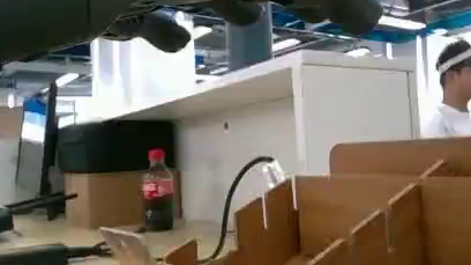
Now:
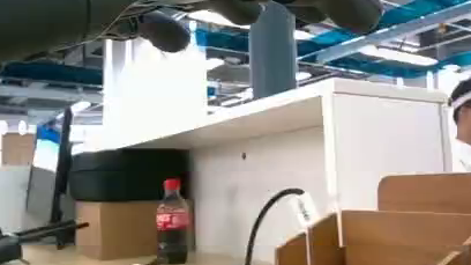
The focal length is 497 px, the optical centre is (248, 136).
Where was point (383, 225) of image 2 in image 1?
[327, 188]
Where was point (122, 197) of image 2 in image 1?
[109, 168]
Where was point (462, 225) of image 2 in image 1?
[390, 186]
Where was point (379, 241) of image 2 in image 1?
[325, 203]
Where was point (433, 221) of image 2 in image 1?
[369, 184]
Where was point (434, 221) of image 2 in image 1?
[370, 184]
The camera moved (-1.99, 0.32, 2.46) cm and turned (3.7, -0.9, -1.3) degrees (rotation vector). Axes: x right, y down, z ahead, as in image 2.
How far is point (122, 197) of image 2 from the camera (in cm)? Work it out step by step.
Same point in image 1: (109, 168)
Lens distortion: small
With the camera's turn undone = (109, 168) rotated by (-3.7, 0.9, 1.3) degrees = (116, 197)
Disparity in x = 116 − 122 = -6 px, too small to triangulate
Depth ≈ 102.2 cm
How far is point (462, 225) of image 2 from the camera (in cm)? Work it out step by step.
Same point in image 1: (390, 186)
Lens distortion: small
With the camera's turn undone = (390, 186) rotated by (-3.7, 0.9, 1.3) degrees = (398, 222)
Disparity in x = 398 − 462 = -64 px
Pixels from centre = 398 − 248 = 150 px
Depth = (focal length × move right − pixels from centre × move ahead) / disparity = (497 × (-1.99) − 150 × 2.46) / (-64) = (-989.03 − 369) / (-64) = -1358.03 / (-64) = 21.2 cm
